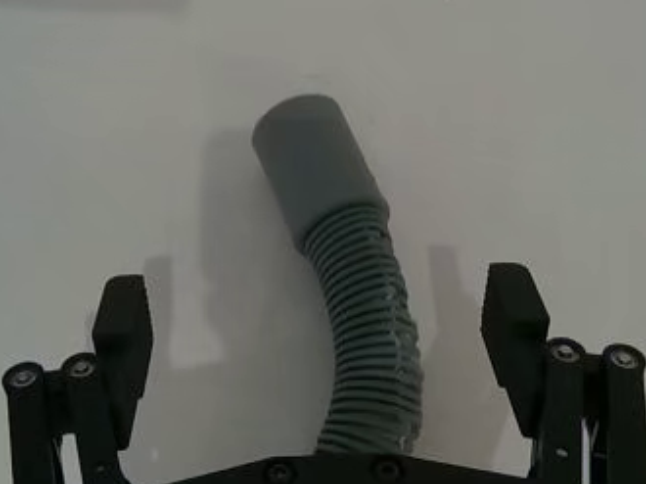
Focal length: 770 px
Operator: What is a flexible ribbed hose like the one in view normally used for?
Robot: Carrying air or fluid
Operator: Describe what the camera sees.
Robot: A grey-green ribbed tube with a smooth, wider end lies on a plain pale surface, curving up from the bottom of the view. Two black gripper fingers are open on either side of it, and soft shadows fall on the surface.
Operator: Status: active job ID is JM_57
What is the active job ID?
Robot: The active job ID is JM_57.
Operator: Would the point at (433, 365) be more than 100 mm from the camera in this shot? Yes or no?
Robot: yes
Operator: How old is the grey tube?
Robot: I can't tell the tube's age from this photo.
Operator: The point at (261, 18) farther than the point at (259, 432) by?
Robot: ~51 mm
